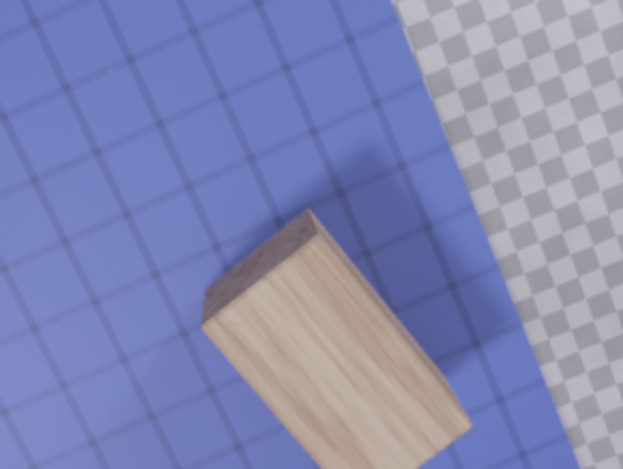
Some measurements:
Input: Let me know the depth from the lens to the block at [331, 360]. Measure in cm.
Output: about 32.3 centimeters
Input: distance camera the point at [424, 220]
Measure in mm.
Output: about 366 millimeters
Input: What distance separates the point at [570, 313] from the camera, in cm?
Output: about 37.8 centimeters
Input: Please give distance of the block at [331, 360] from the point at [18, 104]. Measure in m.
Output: about 0.135 meters
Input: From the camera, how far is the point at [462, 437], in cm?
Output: about 38.2 centimeters
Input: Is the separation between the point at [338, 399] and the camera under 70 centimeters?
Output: yes
